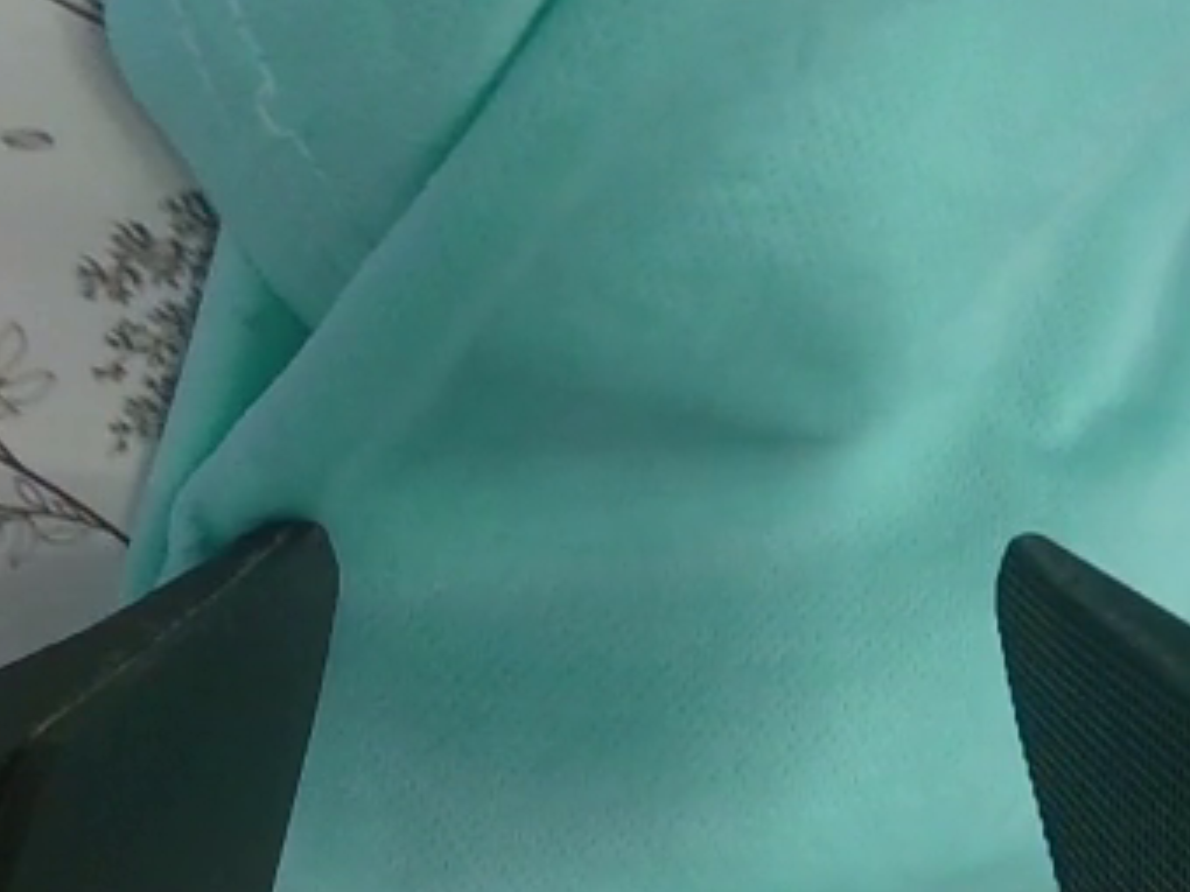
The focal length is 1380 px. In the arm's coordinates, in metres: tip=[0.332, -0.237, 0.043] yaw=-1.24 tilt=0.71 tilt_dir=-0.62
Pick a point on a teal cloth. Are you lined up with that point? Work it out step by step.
Teal cloth: at (838, 64)
Spot straight below the gripper: (598, 514)
Offset right in the picture ≈ 0.025 m
Offset up in the picture ≈ 0.049 m
Picture right, in the arm's axes = (cos(yaw), sin(yaw)) = (cos(-1.24), sin(-1.24)) = (0.325, -0.946)
Picture up, in the arm's axes = (-sin(yaw), cos(yaw)) = (0.946, 0.325)
Move = offset right * picture right + offset up * picture up = 0.025 * (0.325, -0.946) + 0.049 * (0.946, 0.325) = (0.054, -0.008) m
New position = tip + move = (0.332, -0.237) + (0.054, -0.008) = (0.386, -0.245) m
Length of the move = sqrt(0.054^2 + (-0.008)^2) = 0.055 m
Lined up (within 0.02 m)? 0.055 >= 0.02, so no
